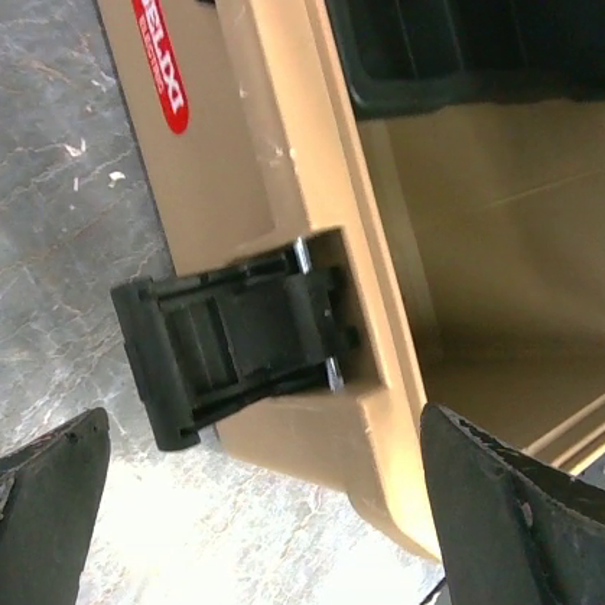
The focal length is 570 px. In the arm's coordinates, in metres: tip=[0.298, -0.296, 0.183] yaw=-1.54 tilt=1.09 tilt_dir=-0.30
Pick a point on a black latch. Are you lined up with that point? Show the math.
Black latch: at (220, 340)
Spot straight below the gripper: (205, 422)
Error right in the image ≈ 0.005 m
Error up in the image ≈ 0.026 m
Image right, in the arm's axes = (cos(yaw), sin(yaw)) = (cos(-1.54), sin(-1.54)) = (0.031, -1.000)
Image up, in the arm's axes = (-sin(yaw), cos(yaw)) = (1.000, 0.031)
Move = error right × image right + error up × image up = 0.005 × (0.031, -1.000) + 0.026 × (1.000, 0.031) = (0.026, -0.004) m
Target = tip + move = (0.298, -0.296) + (0.026, -0.004) = (0.324, -0.300) m
Distance to move = √(0.026² + (-0.004)²) = 0.026 m
Lined up (within 0.02 m)? 0.026 ≥ 0.02, so no
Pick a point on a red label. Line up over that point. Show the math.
Red label: at (158, 46)
Spot straight below the gripper: (205, 422)
Error right in the image ≈ 0.002 m
Error up in the image ≈ 0.167 m
Image right, in the arm's axes = (cos(yaw), sin(yaw)) = (cos(-1.54), sin(-1.54)) = (0.031, -1.000)
Image up, in the arm's axes = (-sin(yaw), cos(yaw)) = (1.000, 0.031)
Move = error right × image right + error up × image up = 0.002 × (0.031, -1.000) + 0.167 × (1.000, 0.031) = (0.167, 0.003) m
Target = tip + move = (0.298, -0.296) + (0.167, 0.003) = (0.465, -0.293) m
Distance to move = √(0.167² + 0.003²) = 0.167 m
Lined up before the move (within 0.02 m)? 0.167 ≥ 0.02, so no
